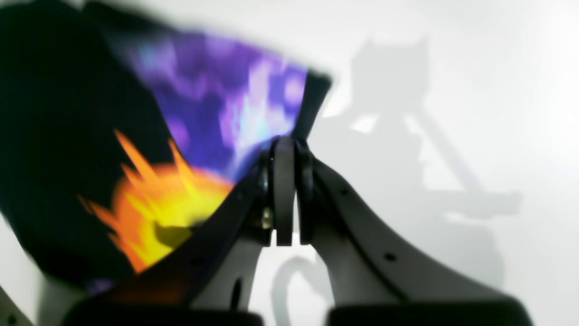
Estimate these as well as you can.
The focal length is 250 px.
(1) What is the depth value of the point at (184, 265) (inches)? Round it.
Solution: 2 inches
(2) Tell me how much more distant the point at (246, 219) is than the point at (126, 294).
a) 2 inches b) 1 inch
Solution: b
(3) Give an estimate of the distance between the point at (339, 215) and the point at (126, 294). I need it in inches. Round it.
Solution: 2 inches
(4) What's the distance to the point at (339, 215) from the camera position (inches)? Round it.
Solution: 3 inches
(5) i need the depth for the point at (212, 269)
a) 2 inches b) 1 inch
Solution: a
(6) Range to the point at (348, 277)?
a) 3 inches b) 2 inches
Solution: a
